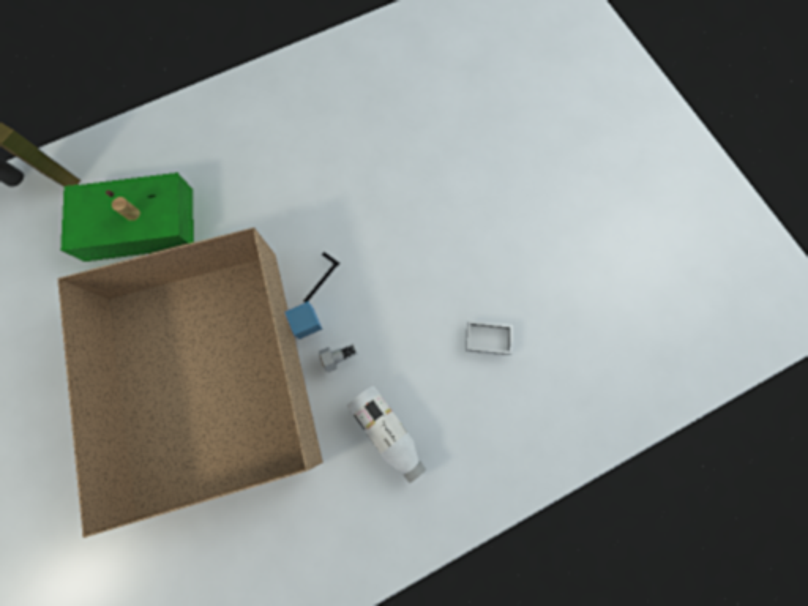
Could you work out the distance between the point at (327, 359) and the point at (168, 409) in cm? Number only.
24.7
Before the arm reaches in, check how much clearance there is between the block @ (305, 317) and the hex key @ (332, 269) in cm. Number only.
0.9
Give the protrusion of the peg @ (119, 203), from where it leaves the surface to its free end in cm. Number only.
3.4
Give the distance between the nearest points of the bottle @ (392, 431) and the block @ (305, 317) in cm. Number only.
11.8
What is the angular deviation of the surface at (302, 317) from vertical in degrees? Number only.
90
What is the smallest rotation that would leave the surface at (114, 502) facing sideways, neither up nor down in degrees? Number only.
0
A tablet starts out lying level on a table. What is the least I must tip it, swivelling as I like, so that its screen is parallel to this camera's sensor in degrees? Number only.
15
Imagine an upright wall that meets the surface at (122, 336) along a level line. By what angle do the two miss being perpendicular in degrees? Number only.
1
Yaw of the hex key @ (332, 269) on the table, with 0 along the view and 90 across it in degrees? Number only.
37
